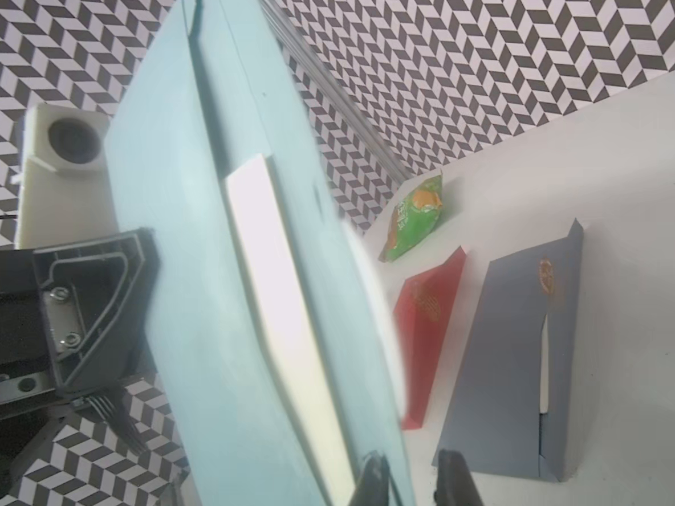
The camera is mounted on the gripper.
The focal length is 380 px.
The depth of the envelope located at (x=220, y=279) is 5 in.
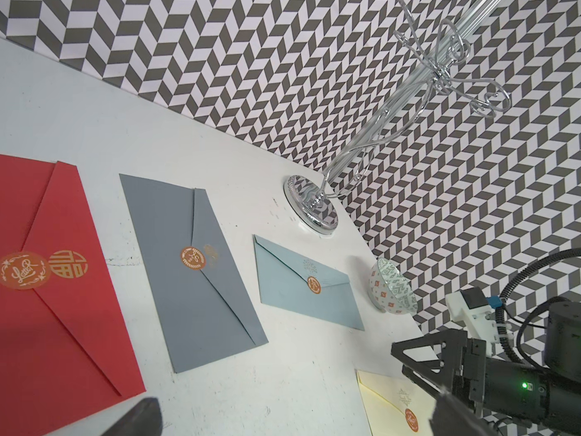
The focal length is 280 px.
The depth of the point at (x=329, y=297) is 18 in.
